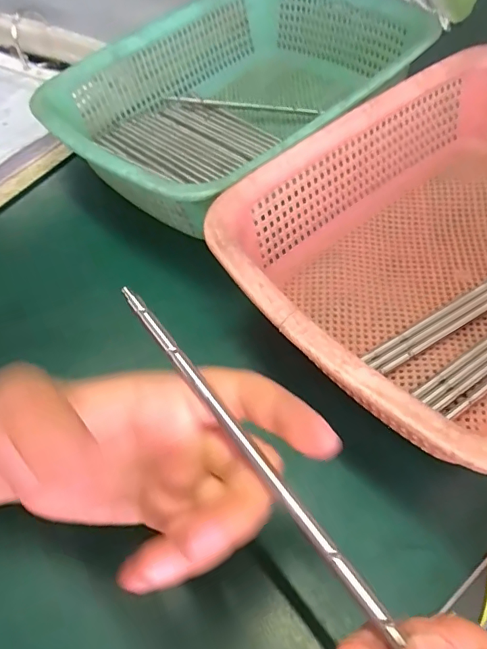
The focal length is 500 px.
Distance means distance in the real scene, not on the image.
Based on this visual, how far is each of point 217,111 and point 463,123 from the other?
216 mm

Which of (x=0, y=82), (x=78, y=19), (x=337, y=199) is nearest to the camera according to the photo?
(x=337, y=199)

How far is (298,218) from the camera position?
34.1cm

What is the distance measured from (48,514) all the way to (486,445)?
0.183 metres

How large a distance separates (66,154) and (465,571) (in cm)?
45.1

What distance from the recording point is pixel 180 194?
30.9 cm

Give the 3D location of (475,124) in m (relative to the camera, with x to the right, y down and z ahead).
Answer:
(0.184, -0.158, 0.389)

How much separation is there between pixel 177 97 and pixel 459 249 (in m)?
0.302

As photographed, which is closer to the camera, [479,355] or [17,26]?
[479,355]

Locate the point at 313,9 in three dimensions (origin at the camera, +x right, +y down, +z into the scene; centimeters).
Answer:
(6.7, -30.1, 46.9)

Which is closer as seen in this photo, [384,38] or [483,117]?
[483,117]

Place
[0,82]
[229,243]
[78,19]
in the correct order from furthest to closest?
[78,19], [0,82], [229,243]

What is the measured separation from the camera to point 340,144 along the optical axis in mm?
331

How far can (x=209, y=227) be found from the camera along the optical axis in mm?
286

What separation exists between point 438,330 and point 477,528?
0.375ft

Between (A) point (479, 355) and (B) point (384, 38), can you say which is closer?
(A) point (479, 355)

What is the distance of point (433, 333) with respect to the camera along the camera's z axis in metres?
0.306

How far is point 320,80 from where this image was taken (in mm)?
500

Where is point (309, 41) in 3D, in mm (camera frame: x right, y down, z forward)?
(66, -282, 490)

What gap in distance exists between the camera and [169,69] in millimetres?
472

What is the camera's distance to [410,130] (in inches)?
14.42

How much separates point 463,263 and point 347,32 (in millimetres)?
263

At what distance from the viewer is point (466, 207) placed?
368 millimetres
